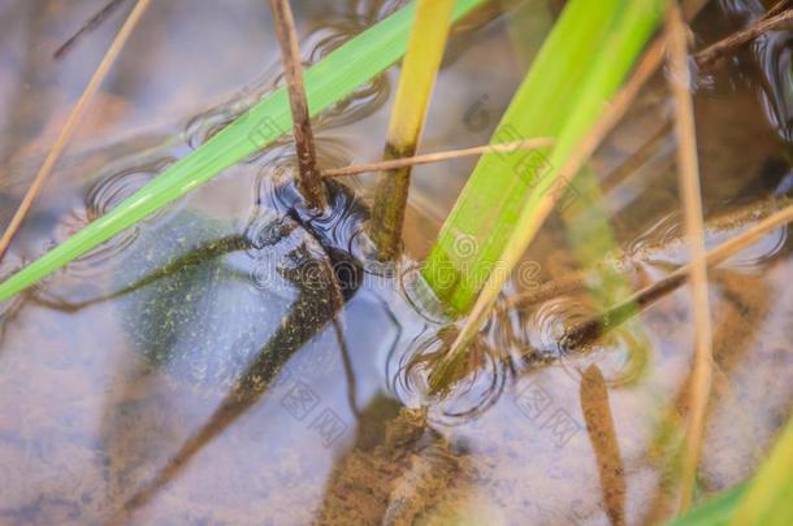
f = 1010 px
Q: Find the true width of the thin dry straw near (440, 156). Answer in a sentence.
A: That'd be about 0.003 m.
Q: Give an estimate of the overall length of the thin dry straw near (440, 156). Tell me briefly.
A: About 0.094 m, I think.
